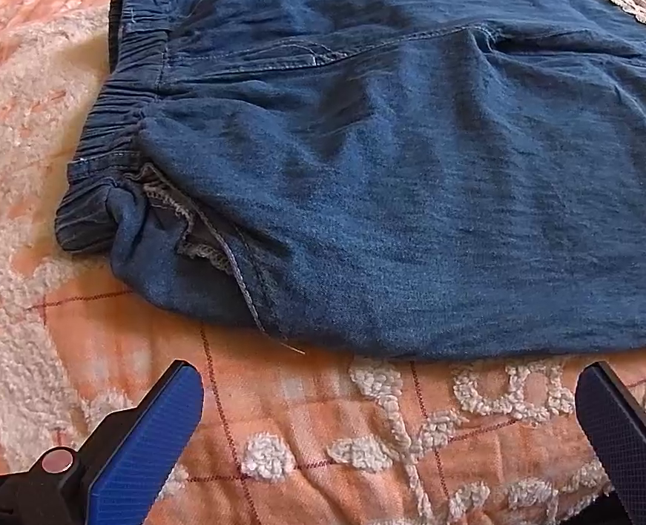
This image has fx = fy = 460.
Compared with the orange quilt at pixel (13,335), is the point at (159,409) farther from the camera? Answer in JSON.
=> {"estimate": false}
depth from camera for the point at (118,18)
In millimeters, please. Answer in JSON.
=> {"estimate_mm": 255}
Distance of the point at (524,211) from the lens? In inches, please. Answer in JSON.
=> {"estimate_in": 7}
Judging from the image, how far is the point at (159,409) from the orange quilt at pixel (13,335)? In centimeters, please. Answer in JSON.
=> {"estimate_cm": 13}
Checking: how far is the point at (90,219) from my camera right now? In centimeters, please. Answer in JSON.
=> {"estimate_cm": 17}
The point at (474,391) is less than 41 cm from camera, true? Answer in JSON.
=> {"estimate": true}
